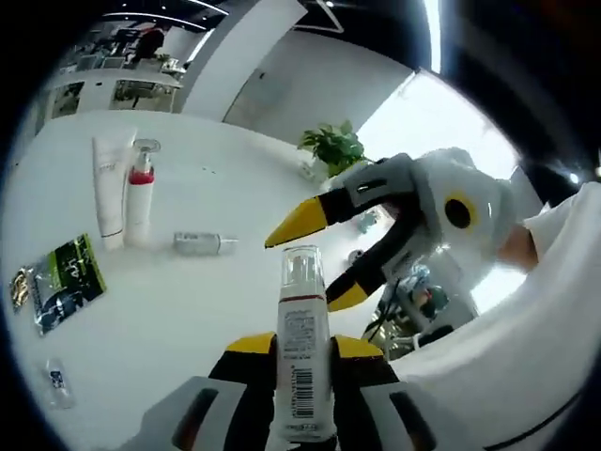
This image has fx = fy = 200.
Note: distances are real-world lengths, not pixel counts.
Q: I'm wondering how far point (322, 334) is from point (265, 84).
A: Looks like 354.3 centimetres.
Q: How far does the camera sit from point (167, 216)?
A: 31.4 centimetres, roughly.
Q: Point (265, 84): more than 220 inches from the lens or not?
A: no
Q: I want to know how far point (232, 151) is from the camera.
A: Depth: 69.0 centimetres.
